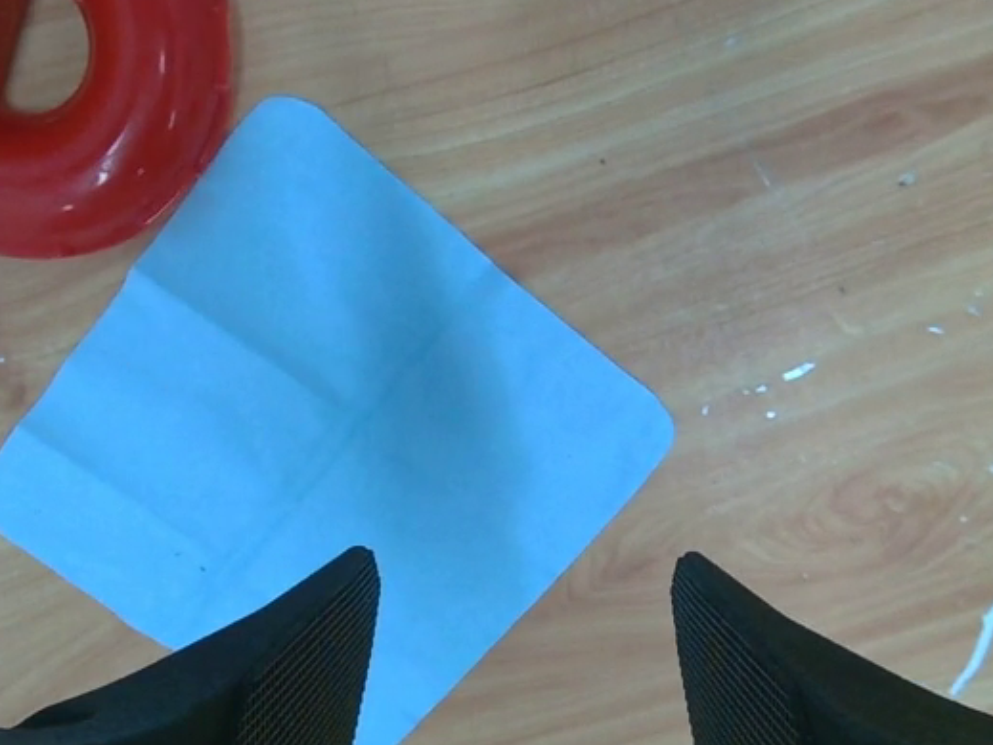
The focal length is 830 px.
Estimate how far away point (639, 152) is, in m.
0.202
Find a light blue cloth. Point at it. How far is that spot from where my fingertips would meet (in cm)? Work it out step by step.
Where the fingertips would meet: pixel (519, 565), depth ≈ 14.9 cm
Light blue cloth: pixel (320, 395), depth ≈ 21.4 cm
Ahead = object depth − fingertip depth = 21.4 − 14.9 = 6.5 cm
Right of the fingertips ≈ -5.2 cm
Down from the fingertips ≈ -3.6 cm
Distance = √(ahead² + right² + down²) = √(6.5² + (-5.2)² + (-3.6)²) = 9.1 cm
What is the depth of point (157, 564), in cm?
22.5
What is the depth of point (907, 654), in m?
0.248
